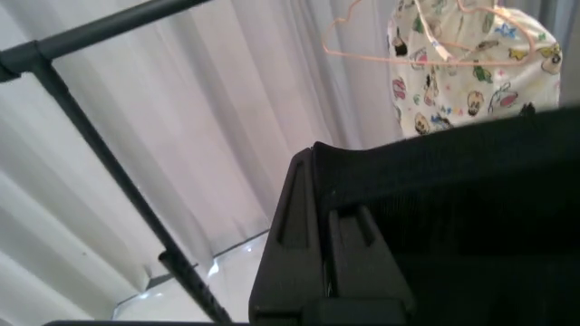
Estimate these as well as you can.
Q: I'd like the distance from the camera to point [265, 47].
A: 46.3 in from the camera.
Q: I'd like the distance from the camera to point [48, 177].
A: 44.3 in from the camera.
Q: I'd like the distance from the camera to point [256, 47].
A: 45.8 in from the camera.
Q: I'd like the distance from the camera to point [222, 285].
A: 54.5 in from the camera.
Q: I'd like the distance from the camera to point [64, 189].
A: 46.1 in from the camera.
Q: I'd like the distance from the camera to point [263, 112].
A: 52.1 in from the camera.
